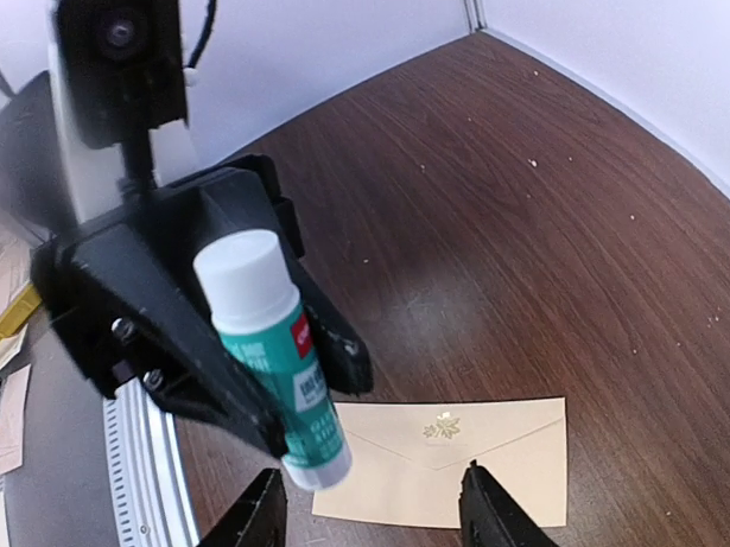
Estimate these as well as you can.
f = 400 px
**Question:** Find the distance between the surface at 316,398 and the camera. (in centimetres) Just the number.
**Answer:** 8.6

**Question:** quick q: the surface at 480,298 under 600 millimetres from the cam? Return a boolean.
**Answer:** True

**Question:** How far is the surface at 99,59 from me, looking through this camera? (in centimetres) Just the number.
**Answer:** 7.9

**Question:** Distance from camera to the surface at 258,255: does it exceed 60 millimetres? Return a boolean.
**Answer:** True

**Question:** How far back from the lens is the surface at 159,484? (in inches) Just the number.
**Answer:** 14.8

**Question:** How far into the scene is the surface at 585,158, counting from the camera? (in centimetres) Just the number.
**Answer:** 43.0

